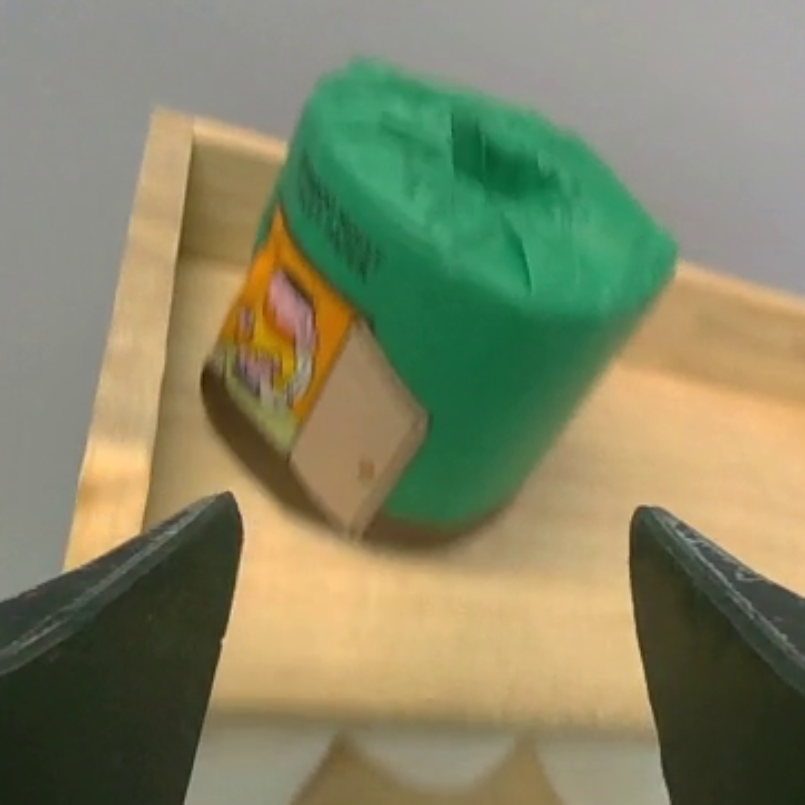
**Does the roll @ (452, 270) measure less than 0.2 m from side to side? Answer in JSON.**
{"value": true}

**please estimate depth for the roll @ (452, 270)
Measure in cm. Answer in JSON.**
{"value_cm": 20.6}

